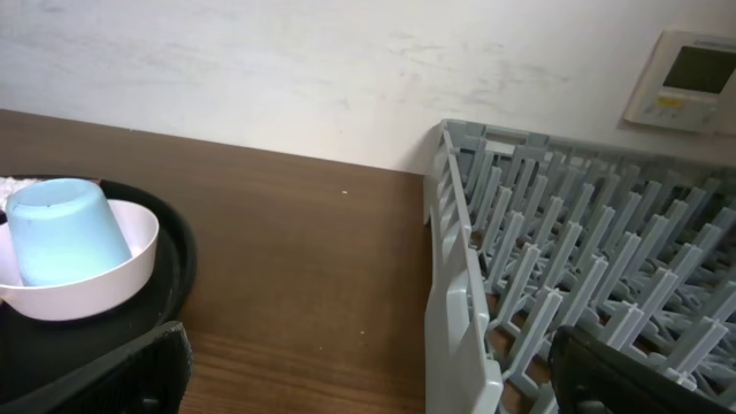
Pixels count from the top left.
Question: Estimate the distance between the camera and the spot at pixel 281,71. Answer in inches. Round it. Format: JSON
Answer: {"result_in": 22}

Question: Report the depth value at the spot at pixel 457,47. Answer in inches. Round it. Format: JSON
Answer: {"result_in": 21}

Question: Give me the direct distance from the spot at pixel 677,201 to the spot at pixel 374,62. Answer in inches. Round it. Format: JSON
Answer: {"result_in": 18}

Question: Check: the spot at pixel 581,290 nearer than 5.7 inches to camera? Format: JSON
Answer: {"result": false}

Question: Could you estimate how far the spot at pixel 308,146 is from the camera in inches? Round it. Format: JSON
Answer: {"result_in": 24}

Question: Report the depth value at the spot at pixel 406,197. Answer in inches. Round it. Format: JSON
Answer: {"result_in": 22}

